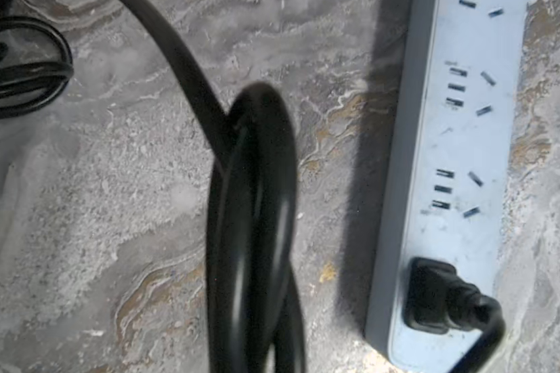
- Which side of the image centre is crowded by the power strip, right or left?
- right
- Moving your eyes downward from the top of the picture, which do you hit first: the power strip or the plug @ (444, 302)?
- the power strip
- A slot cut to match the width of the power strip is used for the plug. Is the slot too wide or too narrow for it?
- too wide
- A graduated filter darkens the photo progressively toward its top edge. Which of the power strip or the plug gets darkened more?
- the power strip
